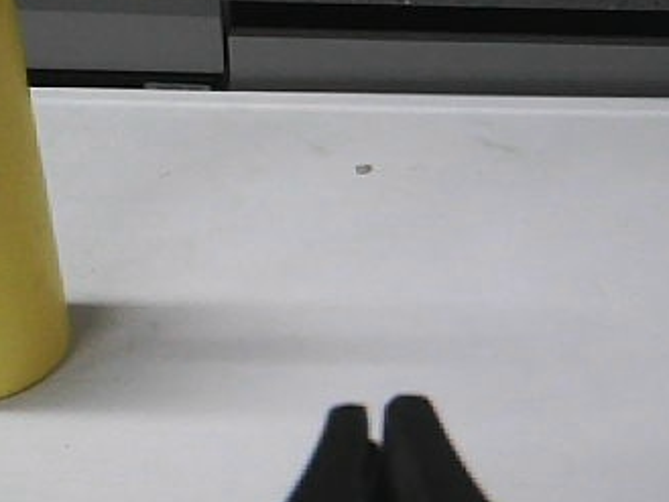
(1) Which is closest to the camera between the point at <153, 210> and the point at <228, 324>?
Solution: point at <228, 324>
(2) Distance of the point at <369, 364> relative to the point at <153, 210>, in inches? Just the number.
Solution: 5.9
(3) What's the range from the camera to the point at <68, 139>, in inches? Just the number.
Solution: 21.1
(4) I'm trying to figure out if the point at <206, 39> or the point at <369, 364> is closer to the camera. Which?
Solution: point at <369, 364>
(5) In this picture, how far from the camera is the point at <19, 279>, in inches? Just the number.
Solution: 13.5
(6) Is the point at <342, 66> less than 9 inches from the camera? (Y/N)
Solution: N
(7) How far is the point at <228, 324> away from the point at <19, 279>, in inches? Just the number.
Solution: 3.5
